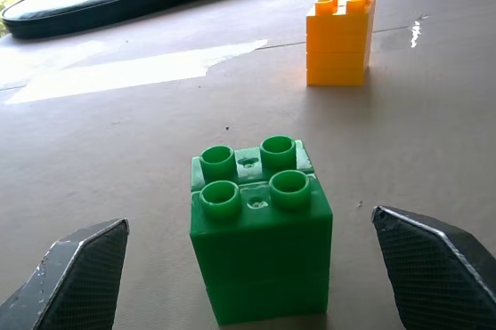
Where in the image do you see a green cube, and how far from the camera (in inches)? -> x=260, y=232, 3.4 inches
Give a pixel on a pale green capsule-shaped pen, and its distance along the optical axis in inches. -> No pale green capsule-shaped pen in view, so I can't say.
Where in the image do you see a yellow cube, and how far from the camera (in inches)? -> x=340, y=39, 8.0 inches
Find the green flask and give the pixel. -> This image doesn't seem to have a green flask in it.
